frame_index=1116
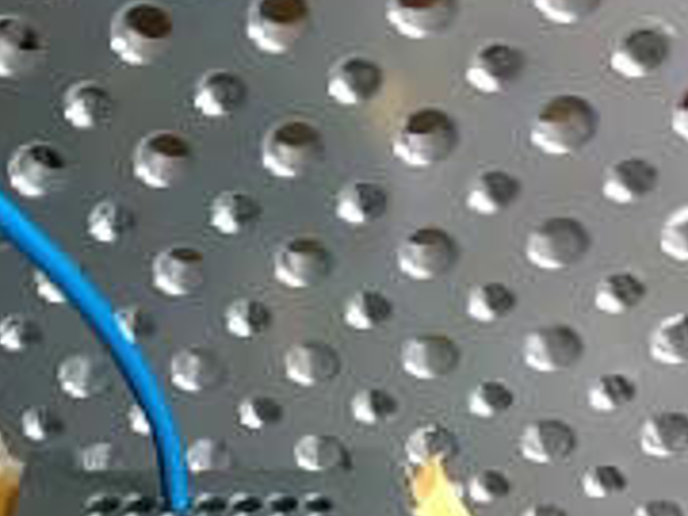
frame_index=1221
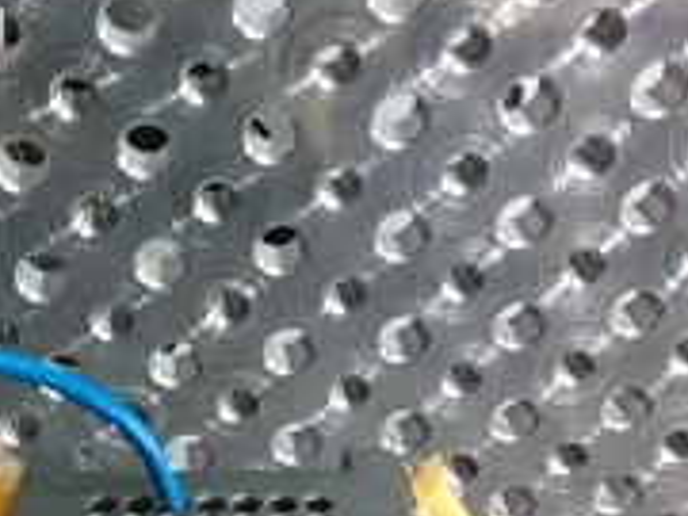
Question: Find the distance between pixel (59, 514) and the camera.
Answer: around 5 inches

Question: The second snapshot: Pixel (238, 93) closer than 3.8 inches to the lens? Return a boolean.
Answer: false

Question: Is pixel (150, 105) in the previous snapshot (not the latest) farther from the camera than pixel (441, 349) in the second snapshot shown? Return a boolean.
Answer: false

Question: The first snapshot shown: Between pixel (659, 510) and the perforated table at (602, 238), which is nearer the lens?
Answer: the perforated table at (602, 238)

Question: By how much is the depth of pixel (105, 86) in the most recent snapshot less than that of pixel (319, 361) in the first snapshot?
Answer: 1 inch

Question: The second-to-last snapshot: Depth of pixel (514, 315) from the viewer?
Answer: around 8 inches

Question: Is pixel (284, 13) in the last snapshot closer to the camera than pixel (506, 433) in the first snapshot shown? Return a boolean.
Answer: true

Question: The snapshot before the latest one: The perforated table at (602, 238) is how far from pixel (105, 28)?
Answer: around 3 inches

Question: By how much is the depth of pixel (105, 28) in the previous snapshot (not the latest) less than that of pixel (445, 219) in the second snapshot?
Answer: 1 inch

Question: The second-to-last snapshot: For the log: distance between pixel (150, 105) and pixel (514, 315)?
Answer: around 3 inches

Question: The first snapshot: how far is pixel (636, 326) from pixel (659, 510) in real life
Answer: around 2 inches

